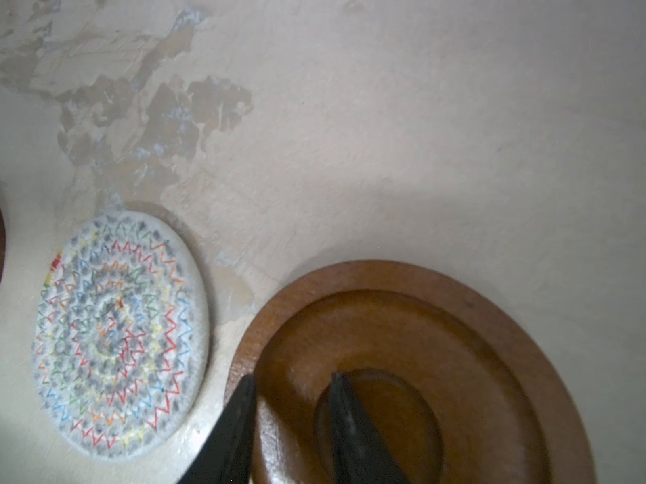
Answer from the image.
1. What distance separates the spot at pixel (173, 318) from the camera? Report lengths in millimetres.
The camera is 112 mm from the spot at pixel (173, 318).
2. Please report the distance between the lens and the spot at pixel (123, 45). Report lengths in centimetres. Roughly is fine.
Roughly 14 cm from the viewpoint.
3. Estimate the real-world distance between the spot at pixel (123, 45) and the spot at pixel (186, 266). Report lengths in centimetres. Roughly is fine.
It's about 13 cm.
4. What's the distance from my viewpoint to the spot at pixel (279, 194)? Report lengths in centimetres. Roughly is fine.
The camera is 12 cm from the spot at pixel (279, 194).
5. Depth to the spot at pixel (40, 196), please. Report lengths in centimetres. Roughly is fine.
It's roughly 14 cm from the lens.
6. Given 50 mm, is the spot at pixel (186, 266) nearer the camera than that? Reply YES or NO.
NO.
